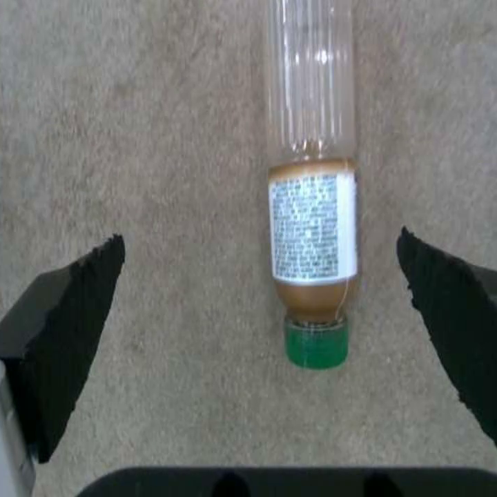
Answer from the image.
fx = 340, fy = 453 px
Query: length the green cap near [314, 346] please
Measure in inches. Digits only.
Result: 1.5
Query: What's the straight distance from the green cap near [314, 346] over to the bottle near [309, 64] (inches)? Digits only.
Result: 5.5
